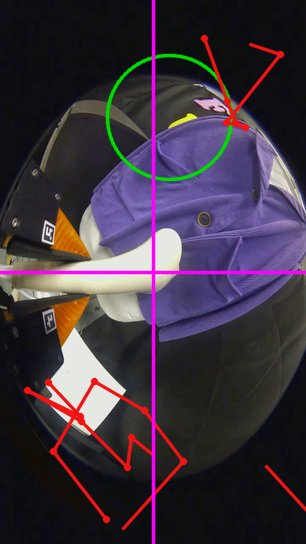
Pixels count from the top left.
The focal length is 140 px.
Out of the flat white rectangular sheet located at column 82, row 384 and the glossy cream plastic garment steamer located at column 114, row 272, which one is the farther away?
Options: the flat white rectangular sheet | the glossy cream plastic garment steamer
the flat white rectangular sheet
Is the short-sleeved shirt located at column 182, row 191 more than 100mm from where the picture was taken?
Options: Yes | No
Yes
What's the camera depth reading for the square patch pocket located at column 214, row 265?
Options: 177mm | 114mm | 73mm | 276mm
177mm
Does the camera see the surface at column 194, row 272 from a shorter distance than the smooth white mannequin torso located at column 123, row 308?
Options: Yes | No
Yes
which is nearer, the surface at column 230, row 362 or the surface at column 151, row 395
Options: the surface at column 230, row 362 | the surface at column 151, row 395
the surface at column 230, row 362
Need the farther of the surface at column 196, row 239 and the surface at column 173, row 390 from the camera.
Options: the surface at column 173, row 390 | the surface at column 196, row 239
the surface at column 173, row 390
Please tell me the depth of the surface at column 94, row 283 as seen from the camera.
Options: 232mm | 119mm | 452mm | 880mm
119mm
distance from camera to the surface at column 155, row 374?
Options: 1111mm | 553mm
553mm
